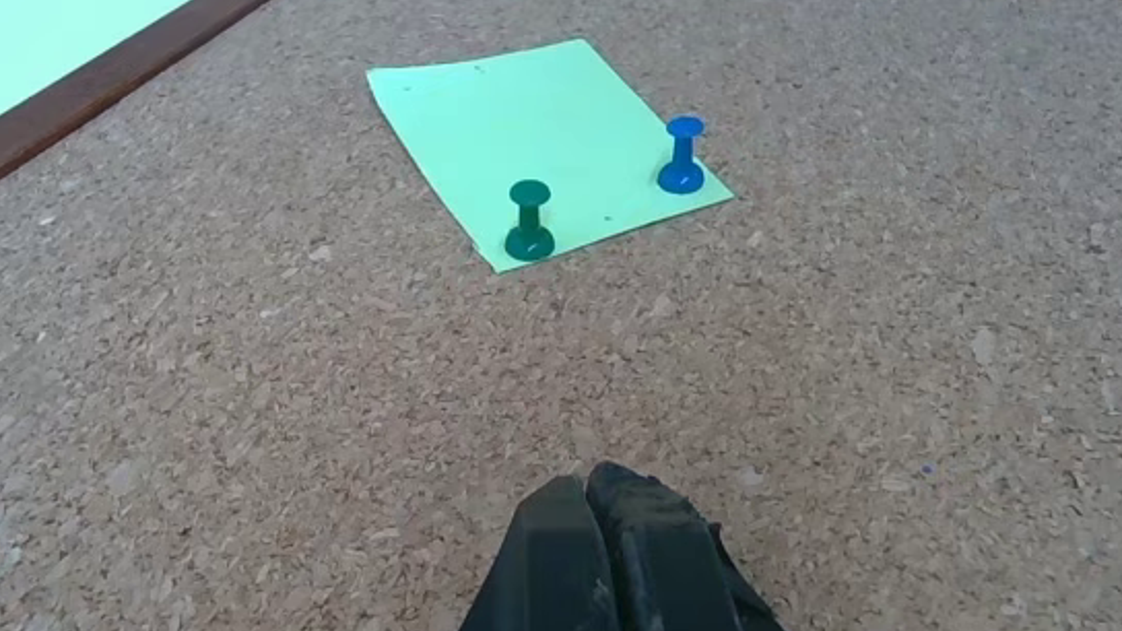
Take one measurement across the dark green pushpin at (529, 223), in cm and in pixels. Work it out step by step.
Physical size ≈ 1.4 cm
Endpoints: (529, 180), (529, 260)
Apparent size = 260 - 180 = 80 px
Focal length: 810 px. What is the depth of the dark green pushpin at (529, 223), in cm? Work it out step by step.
Distance from the camera = focal length · physical size / apparent size = 810 · 1.4 / 80 = 14.2 cm
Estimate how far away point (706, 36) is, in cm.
19.7
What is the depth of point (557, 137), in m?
0.17
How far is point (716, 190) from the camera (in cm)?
15.4
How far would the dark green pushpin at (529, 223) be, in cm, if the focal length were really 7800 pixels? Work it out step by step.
Distance from the camera = focal length · physical size / apparent size = 7800 · 1.4 / 80 = 136.5 cm
